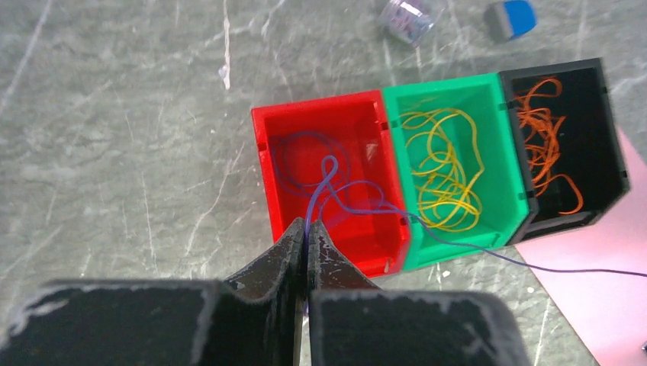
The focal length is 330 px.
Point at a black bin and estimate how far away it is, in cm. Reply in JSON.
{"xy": [585, 160], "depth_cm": 36.5}
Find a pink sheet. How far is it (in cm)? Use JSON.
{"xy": [600, 299], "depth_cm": 40.8}
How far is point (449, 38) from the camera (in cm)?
40.2
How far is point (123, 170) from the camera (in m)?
0.340
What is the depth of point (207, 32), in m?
0.360
